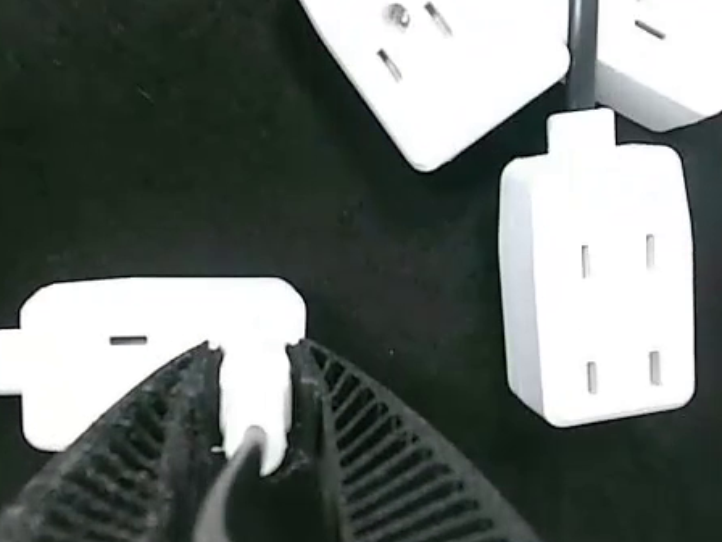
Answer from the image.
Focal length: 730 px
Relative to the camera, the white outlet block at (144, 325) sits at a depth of 5.0 inches.
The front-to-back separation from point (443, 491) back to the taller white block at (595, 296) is 1.5 inches.
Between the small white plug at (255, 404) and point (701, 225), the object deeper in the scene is point (701, 225).
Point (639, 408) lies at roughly 5.4 inches from the camera.
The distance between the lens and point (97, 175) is 5.3 inches.
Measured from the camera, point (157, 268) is 5.4 inches away.
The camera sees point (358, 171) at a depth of 5.6 inches.
